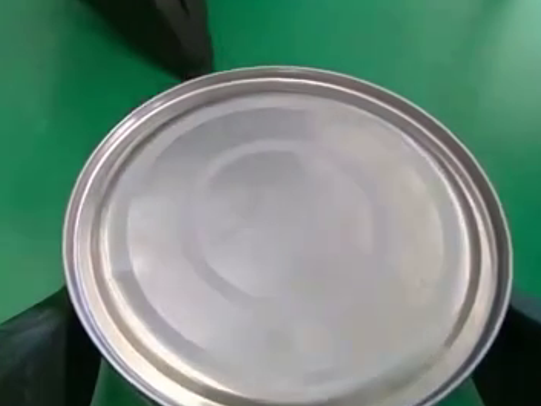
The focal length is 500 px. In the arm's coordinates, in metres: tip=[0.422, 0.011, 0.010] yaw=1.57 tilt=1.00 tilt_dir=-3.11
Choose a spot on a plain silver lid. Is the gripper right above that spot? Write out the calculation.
Plain silver lid: at (284, 264)
Going straight down, the gripper lands at: (288, 298)
Gap right in the picture ≈ -0.001 m
Gap up in the picture ≈ -0.004 m
Picture right, in the arm's axes = (cos(yaw), sin(yaw)) = (cos(1.57), sin(1.57)) = (0.001, 1.000)
Picture up, in the arm's axes = (-sin(yaw), cos(yaw)) = (-1.000, 0.001)
Move = gap right × picture right + gap up × picture up = -0.001 × (0.001, 1.000) + (-0.004) × (-1.000, 0.001) = (0.004, -0.001) m
Target = tip + move = (0.422, 0.011) + (0.004, -0.001) = (0.426, 0.010) m
Distance to move = √(0.004² + (-0.001)²) = 0.004 m
Lined up (within 0.02 m)? 0.004 < 0.02, so yes
